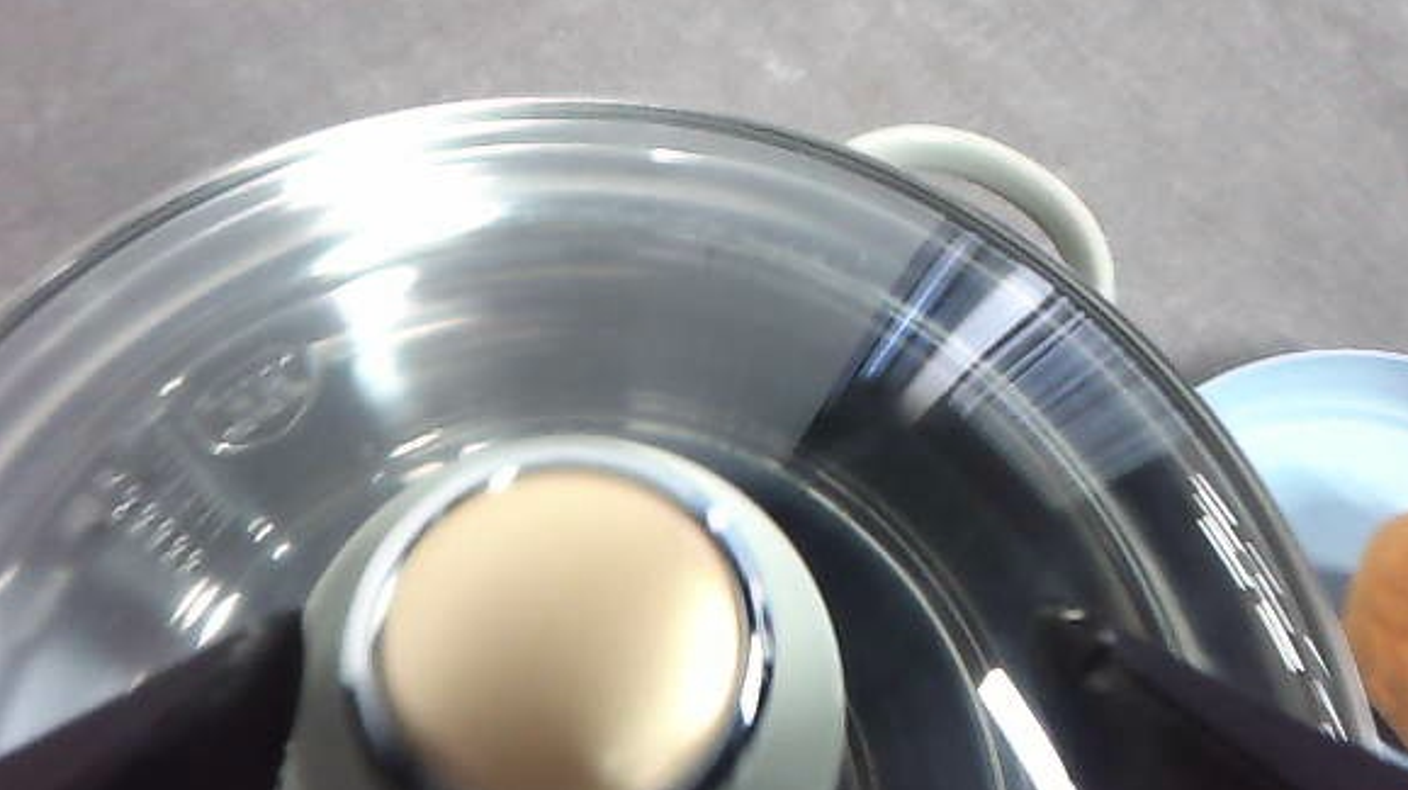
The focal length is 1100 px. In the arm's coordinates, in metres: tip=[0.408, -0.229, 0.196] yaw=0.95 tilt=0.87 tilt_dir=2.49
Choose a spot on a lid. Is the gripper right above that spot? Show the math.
Lid: at (696, 368)
Going straight down, the gripper lands at: (674, 640)
Offset right in the image ~ 0.008 m
Offset up in the image ~ 0.083 m
Image right, in the arm's axes = (cos(yaw), sin(yaw)) = (cos(0.95), sin(0.95)) = (0.582, 0.813)
Image up, in the arm's axes = (-sin(yaw), cos(yaw)) = (-0.813, 0.582)
Move = offset right * image right + offset up * image up = 0.008 * (0.582, 0.813) + 0.083 * (-0.813, 0.582) = (-0.063, 0.055) m
Goal = tip + move = (0.408, -0.229) + (-0.063, 0.055) = (0.345, -0.174) m
Length of the move = sqrt((-0.063)**2 + 0.055**2) = 0.084 m
Lined up (within 0.02 m)? 0.084 >= 0.02, so no
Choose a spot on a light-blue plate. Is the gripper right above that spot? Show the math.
Light-blue plate: at (1333, 426)
Going straight down, the gripper lands at: (674, 640)
Offset right in the image ~ 0.211 m
Offset up in the image ~ 0.123 m
Image right, in the arm's axes = (cos(yaw), sin(yaw)) = (cos(0.95), sin(0.95)) = (0.582, 0.813)
Image up, in the arm's axes = (-sin(yaw), cos(yaw)) = (-0.813, 0.582)
Move = offset right * image right + offset up * image up = 0.211 * (0.582, 0.813) + 0.123 * (-0.813, 0.582) = (0.023, 0.243) m
Goal = tip + move = (0.408, -0.229) + (0.023, 0.243) = (0.431, 0.014) m
Length of the move = sqrt(0.023**2 + 0.243**2) = 0.244 m
Lined up (within 0.02 m)? 0.244 >= 0.02, so no
